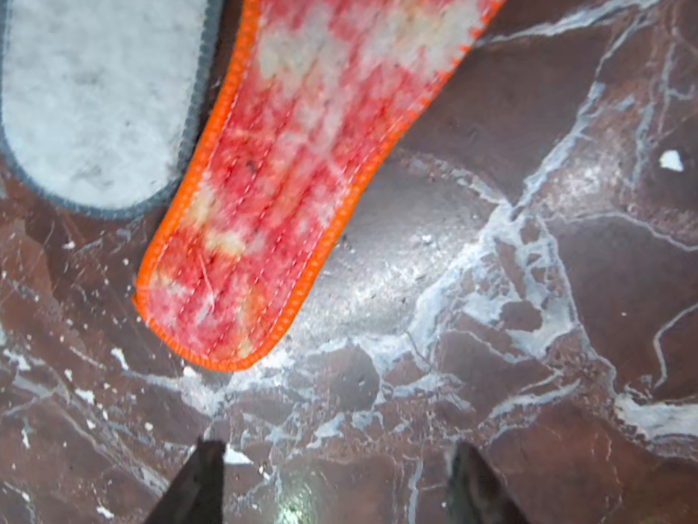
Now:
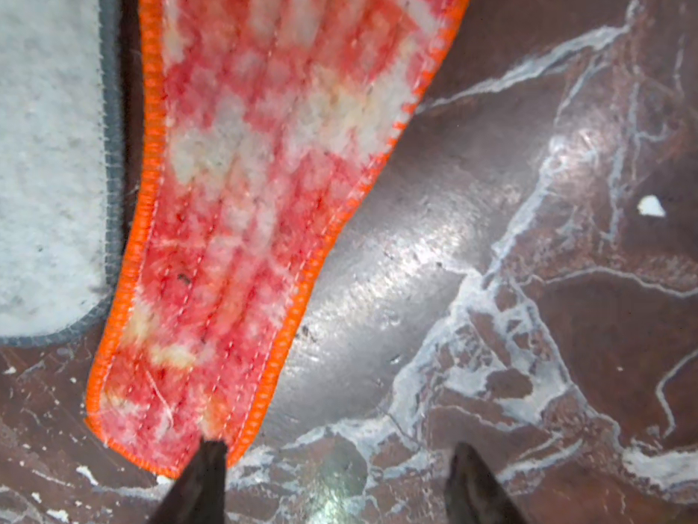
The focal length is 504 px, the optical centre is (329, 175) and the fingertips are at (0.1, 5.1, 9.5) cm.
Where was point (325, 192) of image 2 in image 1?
[389, 102]
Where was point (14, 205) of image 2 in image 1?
[114, 77]
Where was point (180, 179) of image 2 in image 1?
[262, 74]
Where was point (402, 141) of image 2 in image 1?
[464, 65]
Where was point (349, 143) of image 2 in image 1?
[418, 59]
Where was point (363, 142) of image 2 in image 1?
[431, 59]
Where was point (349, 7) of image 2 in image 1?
out of view
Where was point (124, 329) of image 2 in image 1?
[186, 211]
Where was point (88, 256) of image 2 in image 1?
[166, 138]
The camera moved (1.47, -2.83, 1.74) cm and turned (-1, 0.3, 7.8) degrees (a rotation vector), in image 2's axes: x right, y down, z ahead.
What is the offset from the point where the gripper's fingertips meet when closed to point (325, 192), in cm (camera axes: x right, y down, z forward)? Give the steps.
Match in image 1: (389, 102)
Lens distortion: small
Corrected for the turn = (389, 102) rotated by (1, -0.3, -7.8) degrees = (375, 86)
Disparity in y = 86 - 192 = -106 px
Pixels from centre = 86 - 175 = -89 px
Depth = (focal length * move down - pixels from centre * move ahead) / disparity = (504 * (-2.83) - (-89) * 1.74) / (-106) = (-1426.32 - (-154.86)) / (-106) = -1271.46 / (-106) = 12.0 cm
Right of the camera = (x - centre x) * depth / focal length = (325 - 329) * 12.0 / 504 = -0.1 cm
Down from the camera = (y - centre y) * depth / focal length = (192 - 175) * 12.0 / 504 = 0.4 cm
From the fingertips = (right, down, depth) - fingertips = (-0.1, 0.4, 12.0) - (0.1, 5.1, 9.5) = (-0.2, -4.7, 2.5) cm
If I closed now, would that point be between the fingertips? no
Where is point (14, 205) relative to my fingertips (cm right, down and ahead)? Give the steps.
Match in image 1: (114, 77)
Lens distortion: small, but non-square pixels can throw off triangulation
Estimated depth: about 13.3 cm
Right of the camera = (x - centre x) * depth / focal length = (14 - 329) * 13.3 / 504 = -8.3 cm
Down from the camera = (y - centre y) * depth / focal length = (205 - 175) * 13.3 / 504 = 0.8 cm
From the fingertips = (right, down, depth) - fingertips = (-8.3, 0.8, 13.3) - (0.1, 5.1, 9.5) = (-8.4, -4.3, 3.8) cm
If I closed now, would that point be between the fingertips? no
